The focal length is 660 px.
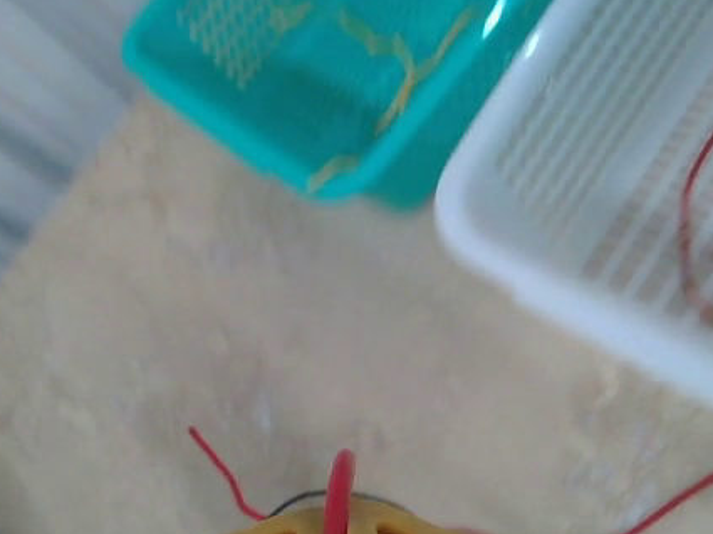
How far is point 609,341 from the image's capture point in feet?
0.837

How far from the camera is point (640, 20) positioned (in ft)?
1.152

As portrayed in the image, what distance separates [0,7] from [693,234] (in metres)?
0.568

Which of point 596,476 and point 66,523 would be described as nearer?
point 596,476

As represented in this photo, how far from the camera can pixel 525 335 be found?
374mm

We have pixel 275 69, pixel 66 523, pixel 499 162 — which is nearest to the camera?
pixel 499 162

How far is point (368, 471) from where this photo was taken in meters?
0.382

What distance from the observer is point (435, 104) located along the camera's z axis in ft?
1.086

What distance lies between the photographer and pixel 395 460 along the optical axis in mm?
377

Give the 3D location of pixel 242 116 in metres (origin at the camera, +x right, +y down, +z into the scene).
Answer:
(-0.087, -0.114, 0.508)

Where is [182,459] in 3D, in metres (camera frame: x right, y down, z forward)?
(-0.119, 0.131, 0.440)

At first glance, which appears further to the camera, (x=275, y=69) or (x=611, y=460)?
(x=275, y=69)

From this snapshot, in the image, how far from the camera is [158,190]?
1.825 feet

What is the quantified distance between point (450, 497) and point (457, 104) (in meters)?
0.210

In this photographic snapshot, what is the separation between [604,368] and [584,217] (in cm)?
8.4

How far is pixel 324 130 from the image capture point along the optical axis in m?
0.492

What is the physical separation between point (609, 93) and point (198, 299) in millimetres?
308

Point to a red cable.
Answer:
[338, 487]
